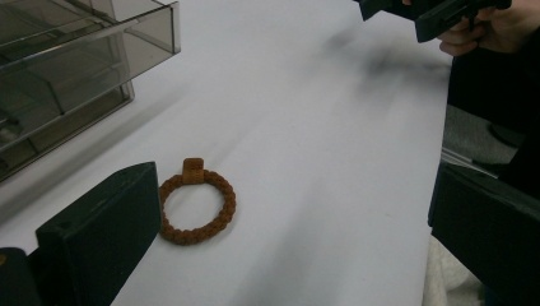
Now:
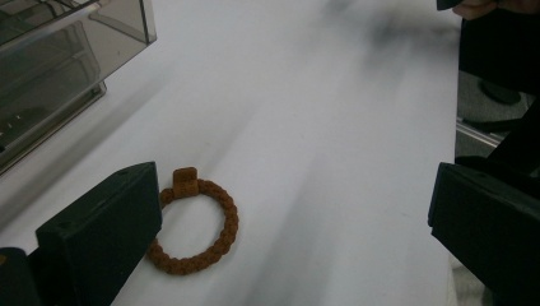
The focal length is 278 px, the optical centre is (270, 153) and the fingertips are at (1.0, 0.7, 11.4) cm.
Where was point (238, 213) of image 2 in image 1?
[236, 199]
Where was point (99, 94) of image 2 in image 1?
[128, 101]
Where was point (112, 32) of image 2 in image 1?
[147, 42]
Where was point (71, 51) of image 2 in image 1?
[111, 62]
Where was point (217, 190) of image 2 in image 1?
[219, 179]
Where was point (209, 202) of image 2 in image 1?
[212, 189]
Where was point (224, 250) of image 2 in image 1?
[221, 226]
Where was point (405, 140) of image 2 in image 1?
[394, 154]
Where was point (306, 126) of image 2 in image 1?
[303, 136]
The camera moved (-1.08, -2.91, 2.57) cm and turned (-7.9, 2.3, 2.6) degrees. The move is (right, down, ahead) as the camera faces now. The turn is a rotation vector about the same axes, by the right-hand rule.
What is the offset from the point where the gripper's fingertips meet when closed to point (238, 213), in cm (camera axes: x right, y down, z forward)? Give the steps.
Same point in image 1: (236, 199)
Lens distortion: small
Without the rotation = (236, 199) rotated by (7.9, -2.3, -2.6) degrees = (226, 162)
Parallax in y = 162 − 213 = -51 px
Pixels from centre = 162 − 153 = 9 px
Depth = (focal length × move down − pixels from centre × move ahead) / parallax = (278 × (-2.91) − 9 × 2.57) / (-51) = (-808.98 − 23.13) / (-51) = -832.11 / (-51) = 16.3 cm
Right of the camera = (x − centre x) × depth / focal length = (238 − 270) × 16.3 / 278 = -1.9 cm
Down from the camera = (y − centre y) × depth / focal length = (213 − 153) × 16.3 / 278 = 3.5 cm
Offset = (right, down, depth) − fingertips = (-1.9, 3.5, 16.3) − (1.0, 0.7, 11.4) = (-2.9, 2.8, 4.9) cm
Between the fingers? no
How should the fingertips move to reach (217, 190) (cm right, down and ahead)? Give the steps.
Same point in image 1: (219, 179)
Lens distortion: small
Without the rotation = (219, 179) rotated by (7.9, -2.3, -2.6) degrees = (208, 143)
Parallax in y = 143 − 190 = -47 px
Pixels from centre = 143 − 153 = -10 px
Depth = (focal length × move down − pixels from centre × move ahead) / parallax = (278 × (-2.91) − (-10) × 2.57) / (-47) = (-808.98 − (-25.7)) / (-47) = -783.28 / (-47) = 16.7 cm
Right of the camera = (x − centre x) × depth / focal length = (217 − 270) × 16.7 / 278 = -3.2 cm
Down from the camera = (y − centre y) × depth / focal length = (190 − 153) × 16.7 / 278 = 2.2 cm
Offset = (right, down, depth) − fingertips = (-3.2, 2.2, 16.7) − (1.0, 0.7, 11.4) = (-4.2, 1.5, 5.3) cm
Between the fingers? no
